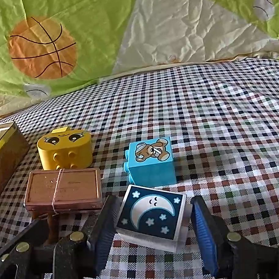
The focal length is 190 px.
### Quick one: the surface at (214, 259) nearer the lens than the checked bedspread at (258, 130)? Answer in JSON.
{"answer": true}

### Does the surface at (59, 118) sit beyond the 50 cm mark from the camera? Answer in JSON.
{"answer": false}

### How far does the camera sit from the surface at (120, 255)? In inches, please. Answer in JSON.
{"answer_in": 4.8}

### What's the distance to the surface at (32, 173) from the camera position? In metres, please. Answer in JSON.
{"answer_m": 0.162}

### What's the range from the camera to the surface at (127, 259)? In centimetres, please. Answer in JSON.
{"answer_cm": 11.8}

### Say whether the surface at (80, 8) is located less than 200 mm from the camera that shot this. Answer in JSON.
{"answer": false}

